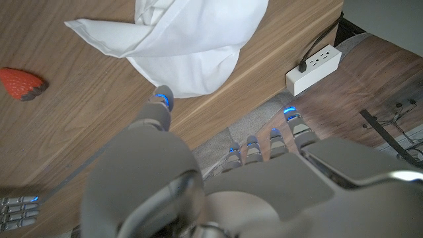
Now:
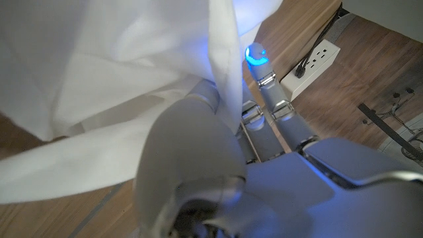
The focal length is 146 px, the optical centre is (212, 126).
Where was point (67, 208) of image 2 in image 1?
[113, 113]
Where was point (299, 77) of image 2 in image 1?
[301, 71]
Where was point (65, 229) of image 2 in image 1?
[105, 134]
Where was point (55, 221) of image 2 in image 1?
[104, 120]
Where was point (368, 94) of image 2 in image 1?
[372, 102]
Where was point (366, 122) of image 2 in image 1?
[366, 127]
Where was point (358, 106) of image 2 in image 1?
[360, 112]
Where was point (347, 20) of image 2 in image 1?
[362, 38]
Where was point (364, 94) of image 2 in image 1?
[368, 101]
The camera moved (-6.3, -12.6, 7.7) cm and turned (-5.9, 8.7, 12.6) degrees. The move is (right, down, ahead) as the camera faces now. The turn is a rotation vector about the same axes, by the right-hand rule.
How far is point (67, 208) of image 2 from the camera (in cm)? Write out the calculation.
Same point in image 1: (113, 113)
Lens distortion: small, but non-square pixels can throw off triangulation
Estimated depth ≈ 23.4 cm
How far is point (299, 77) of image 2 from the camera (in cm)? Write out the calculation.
Same point in image 1: (301, 71)
Lens distortion: small, but non-square pixels can throw off triangulation
Estimated depth ≈ 36.1 cm
